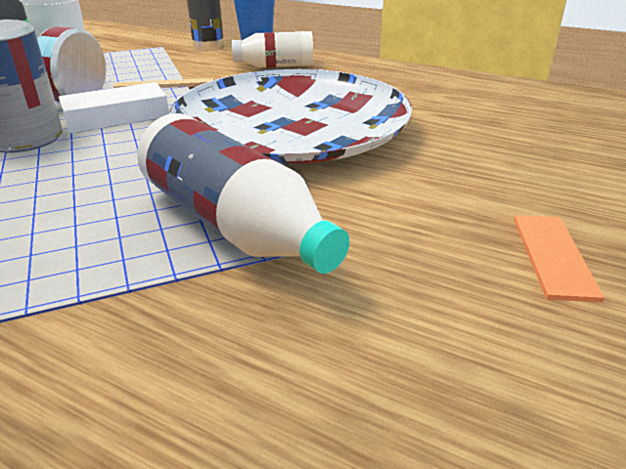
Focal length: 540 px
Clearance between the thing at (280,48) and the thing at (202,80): 6.1 cm
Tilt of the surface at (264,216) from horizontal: 58 degrees
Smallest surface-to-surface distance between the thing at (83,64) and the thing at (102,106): 1.2 cm
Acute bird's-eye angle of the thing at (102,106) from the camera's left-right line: 26 degrees
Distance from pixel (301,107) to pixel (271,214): 31.4 cm
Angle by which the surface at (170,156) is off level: 52 degrees
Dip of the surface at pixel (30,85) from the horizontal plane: 90 degrees
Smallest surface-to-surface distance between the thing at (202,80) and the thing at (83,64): 2.0 cm
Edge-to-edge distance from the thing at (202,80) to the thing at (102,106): 5.8 cm
